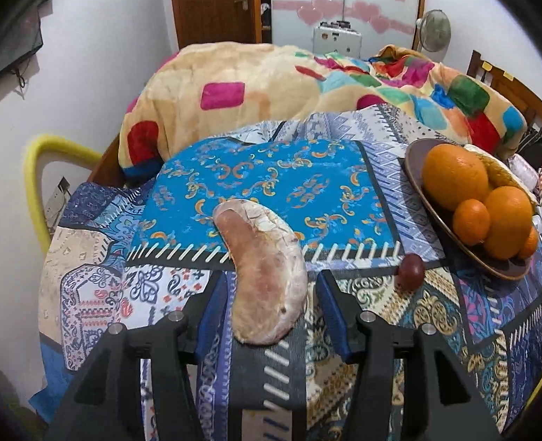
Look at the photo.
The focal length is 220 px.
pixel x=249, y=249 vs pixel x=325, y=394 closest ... pixel x=325, y=394
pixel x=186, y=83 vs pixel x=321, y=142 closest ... pixel x=321, y=142
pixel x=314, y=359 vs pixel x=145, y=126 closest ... pixel x=314, y=359
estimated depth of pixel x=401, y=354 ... 61 millimeters
